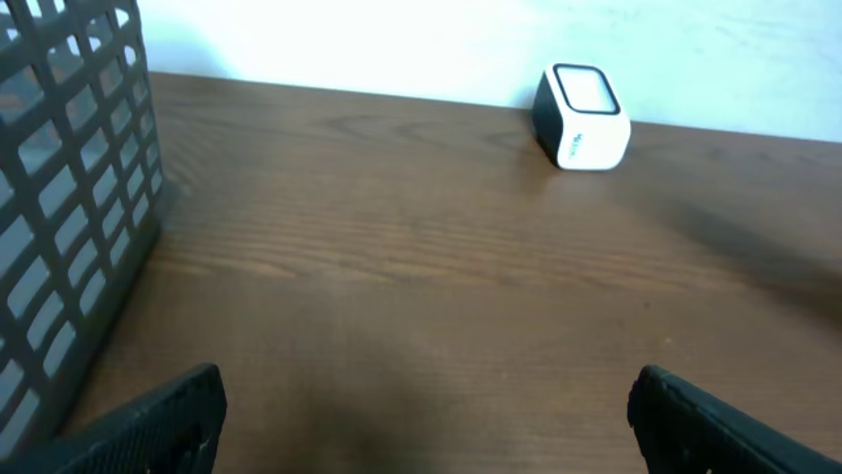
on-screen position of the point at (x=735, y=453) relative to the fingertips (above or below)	below
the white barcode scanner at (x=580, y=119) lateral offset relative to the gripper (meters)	right 0.170
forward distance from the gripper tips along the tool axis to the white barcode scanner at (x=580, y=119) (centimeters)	40.2
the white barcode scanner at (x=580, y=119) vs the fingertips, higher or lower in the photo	higher
